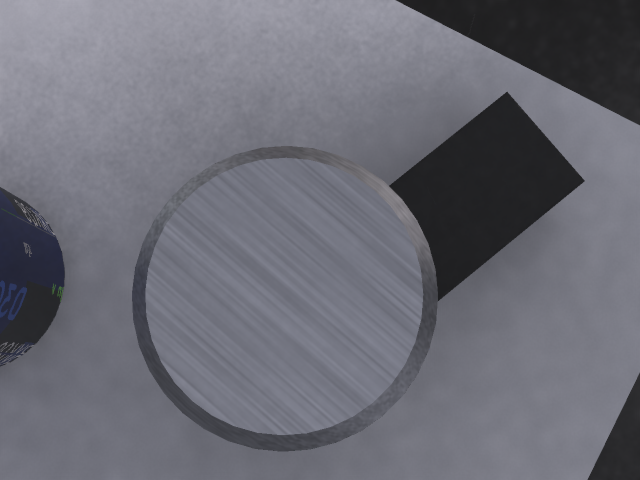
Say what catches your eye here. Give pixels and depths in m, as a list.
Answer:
- can [284,298]: 0.215 m

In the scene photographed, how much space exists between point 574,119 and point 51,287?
197 millimetres

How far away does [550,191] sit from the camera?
29.0cm

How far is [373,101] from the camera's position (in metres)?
0.336

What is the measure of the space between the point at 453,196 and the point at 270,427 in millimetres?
112

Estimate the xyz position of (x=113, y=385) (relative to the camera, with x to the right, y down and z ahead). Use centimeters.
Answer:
(-7.3, 5.1, 32.0)

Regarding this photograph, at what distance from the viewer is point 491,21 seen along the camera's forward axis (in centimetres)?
51.2

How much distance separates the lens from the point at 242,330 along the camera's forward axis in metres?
0.213

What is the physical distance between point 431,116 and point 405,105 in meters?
0.010

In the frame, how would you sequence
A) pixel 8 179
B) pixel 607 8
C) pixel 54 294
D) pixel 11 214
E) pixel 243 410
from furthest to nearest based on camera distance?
pixel 607 8 → pixel 8 179 → pixel 54 294 → pixel 11 214 → pixel 243 410

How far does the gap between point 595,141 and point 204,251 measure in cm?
17.8

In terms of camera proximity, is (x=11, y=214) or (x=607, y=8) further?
(x=607, y=8)

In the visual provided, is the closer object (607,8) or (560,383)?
(560,383)

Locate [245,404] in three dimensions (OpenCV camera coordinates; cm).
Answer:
(-1.7, 3.8, 21.1)

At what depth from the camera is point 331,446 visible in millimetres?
317

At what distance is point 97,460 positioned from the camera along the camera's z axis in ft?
1.038

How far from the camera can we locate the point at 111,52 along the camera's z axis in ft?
1.112

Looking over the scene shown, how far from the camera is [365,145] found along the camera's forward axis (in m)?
0.333
